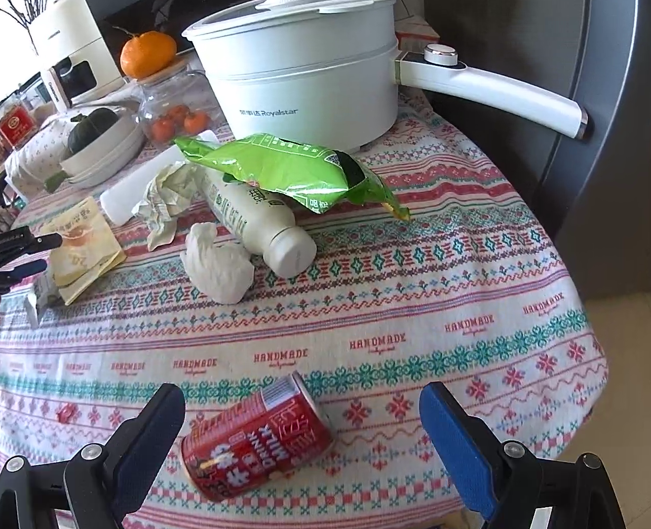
Give me the depth of the white wad at pixel (217, 262). In cm, please. Answer in JSON.
=> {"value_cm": 21.3}
How far away does the white bottle at pixel (250, 217) sit from the point where this was shot in cm? Answer in JSON.
=> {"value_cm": 24.1}
If I drew a straight line from the white bottle at pixel (250, 217) to pixel (372, 301), how long would it be in cm? Answer in JSON.
=> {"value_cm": 11.5}
Looking at this photo, what's the depth of the white electric pot at pixel (301, 70) in cm? Answer in JSON.
=> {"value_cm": 23.7}
Tell me if the green chip bag at pixel (280, 166) is farther away than the red milk-drink can at pixel (256, 442). Answer in JSON.
=> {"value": true}
Camera distance of pixel (319, 331) in cm? Answer in JSON.
=> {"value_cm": 22.3}
Pixel (274, 385) and pixel (372, 301): how much farther off is the second one in cm? Answer in JSON.
=> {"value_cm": 7.0}
How far is pixel (521, 108) from me, looking through this camera in cm? Answer in JSON.
=> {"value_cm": 23.7}
